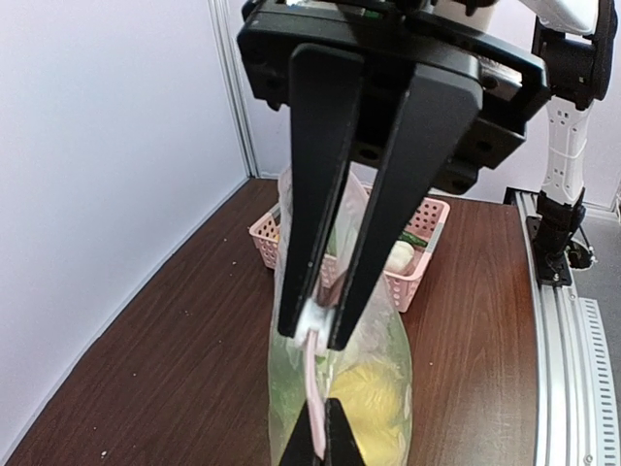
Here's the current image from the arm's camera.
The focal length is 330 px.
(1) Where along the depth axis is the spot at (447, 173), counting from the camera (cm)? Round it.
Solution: 12 centimeters
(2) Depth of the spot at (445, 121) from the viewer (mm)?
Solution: 72 millimeters
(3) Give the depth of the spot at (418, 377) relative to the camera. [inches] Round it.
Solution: 15 inches
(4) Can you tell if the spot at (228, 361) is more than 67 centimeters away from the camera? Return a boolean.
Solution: false
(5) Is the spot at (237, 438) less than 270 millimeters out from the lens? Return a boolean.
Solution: false
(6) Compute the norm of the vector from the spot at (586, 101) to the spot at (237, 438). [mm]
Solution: 590 millimeters
